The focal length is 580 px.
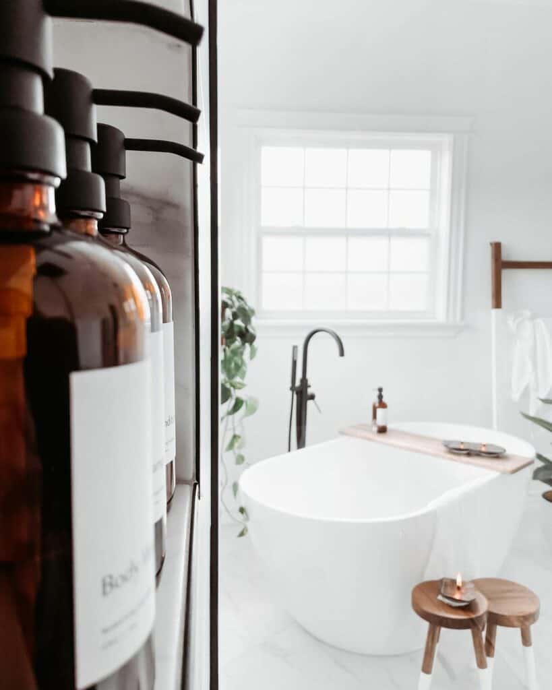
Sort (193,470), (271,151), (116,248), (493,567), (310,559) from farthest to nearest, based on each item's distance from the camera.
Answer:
1. (271,151)
2. (493,567)
3. (310,559)
4. (193,470)
5. (116,248)

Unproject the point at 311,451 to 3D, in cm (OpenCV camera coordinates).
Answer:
(16, 48, 263)

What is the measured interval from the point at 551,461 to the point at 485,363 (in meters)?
0.66

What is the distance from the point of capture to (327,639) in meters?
2.02

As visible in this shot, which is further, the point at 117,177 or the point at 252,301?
the point at 252,301

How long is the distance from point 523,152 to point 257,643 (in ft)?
9.12

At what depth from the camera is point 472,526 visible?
205 cm

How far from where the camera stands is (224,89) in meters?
2.95

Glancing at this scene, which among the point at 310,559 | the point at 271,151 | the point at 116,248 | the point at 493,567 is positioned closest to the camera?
the point at 116,248

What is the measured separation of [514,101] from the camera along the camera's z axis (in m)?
3.15

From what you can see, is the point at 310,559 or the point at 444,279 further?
the point at 444,279

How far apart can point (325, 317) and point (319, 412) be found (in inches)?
21.5

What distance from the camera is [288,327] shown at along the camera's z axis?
3.11m

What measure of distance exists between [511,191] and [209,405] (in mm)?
3007

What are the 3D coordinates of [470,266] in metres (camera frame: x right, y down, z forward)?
(1.06, -0.43, 3.21)

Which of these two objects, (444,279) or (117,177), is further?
(444,279)

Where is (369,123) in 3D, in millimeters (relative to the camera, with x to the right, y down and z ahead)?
(486, -1157, 3057)

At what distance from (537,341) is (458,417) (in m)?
0.59

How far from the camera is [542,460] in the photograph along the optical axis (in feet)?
9.15

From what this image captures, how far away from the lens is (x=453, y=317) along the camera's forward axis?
3.21 m

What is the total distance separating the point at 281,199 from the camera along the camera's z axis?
3129mm

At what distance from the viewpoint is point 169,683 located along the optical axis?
20cm

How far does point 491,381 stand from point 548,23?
75.6 inches
